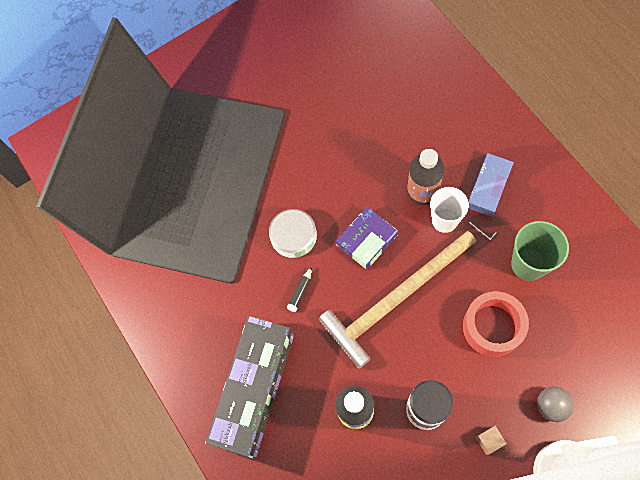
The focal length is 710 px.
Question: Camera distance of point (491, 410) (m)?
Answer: around 1.19 m

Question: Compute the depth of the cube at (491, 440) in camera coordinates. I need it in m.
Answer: around 1.15 m

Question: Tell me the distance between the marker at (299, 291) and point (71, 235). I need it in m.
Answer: around 0.45 m

